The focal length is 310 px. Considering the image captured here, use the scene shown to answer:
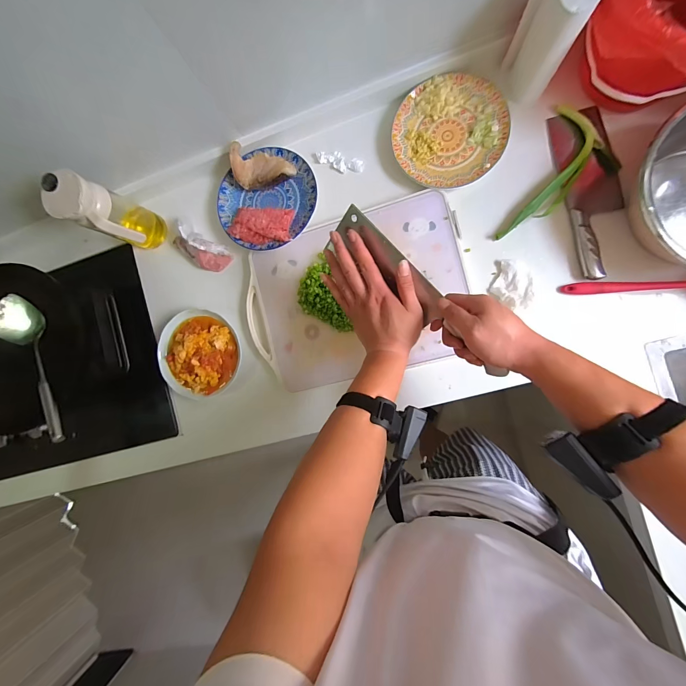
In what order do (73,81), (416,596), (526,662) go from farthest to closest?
(73,81), (416,596), (526,662)

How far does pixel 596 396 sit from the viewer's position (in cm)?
31.1

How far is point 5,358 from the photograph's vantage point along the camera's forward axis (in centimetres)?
65.9

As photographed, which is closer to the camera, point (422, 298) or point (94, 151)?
point (422, 298)

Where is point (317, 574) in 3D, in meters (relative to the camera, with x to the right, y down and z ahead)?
(-0.022, 0.202, 0.277)

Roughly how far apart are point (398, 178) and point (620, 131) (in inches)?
15.17

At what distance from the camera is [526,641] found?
226 mm

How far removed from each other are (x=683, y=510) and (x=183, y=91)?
1.23 metres

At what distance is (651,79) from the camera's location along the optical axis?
47.1 centimetres

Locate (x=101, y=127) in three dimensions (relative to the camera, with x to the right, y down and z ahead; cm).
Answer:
(-61.5, -55.0, 78.5)

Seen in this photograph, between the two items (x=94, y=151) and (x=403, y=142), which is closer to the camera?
(x=403, y=142)

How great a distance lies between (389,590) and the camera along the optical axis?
11.56 inches

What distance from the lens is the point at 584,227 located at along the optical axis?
54.8 centimetres

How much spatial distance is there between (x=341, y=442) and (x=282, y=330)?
0.34 meters

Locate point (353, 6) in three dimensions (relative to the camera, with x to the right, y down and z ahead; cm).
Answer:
(1.9, -59.4, 53.6)

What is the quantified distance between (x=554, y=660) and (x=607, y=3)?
2.417 ft

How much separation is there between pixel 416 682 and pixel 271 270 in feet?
1.96

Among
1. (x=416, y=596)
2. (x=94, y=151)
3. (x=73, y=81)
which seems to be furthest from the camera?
(x=94, y=151)

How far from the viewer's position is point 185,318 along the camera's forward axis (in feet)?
2.17

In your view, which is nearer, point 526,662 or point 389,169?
point 526,662

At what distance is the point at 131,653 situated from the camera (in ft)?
5.67

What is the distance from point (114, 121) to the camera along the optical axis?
2.617 feet

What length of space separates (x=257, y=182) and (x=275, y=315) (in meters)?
0.27
